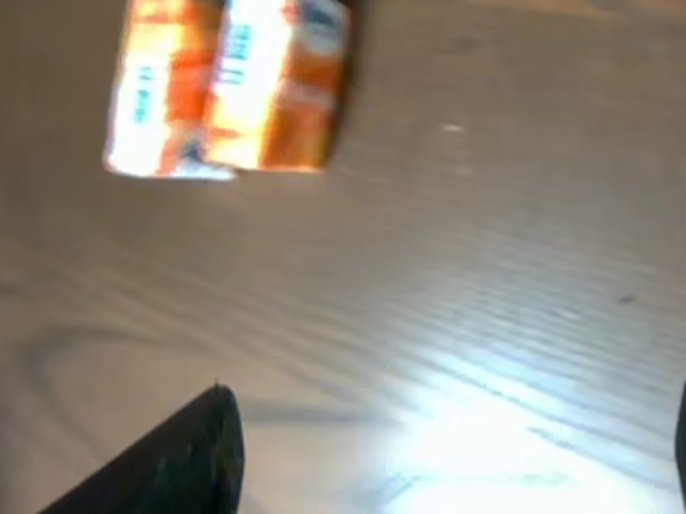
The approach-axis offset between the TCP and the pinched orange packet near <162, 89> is 7 in.
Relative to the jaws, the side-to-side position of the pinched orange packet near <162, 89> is 4 in to the left.
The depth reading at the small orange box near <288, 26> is 10 in.
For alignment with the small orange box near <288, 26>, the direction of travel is left.
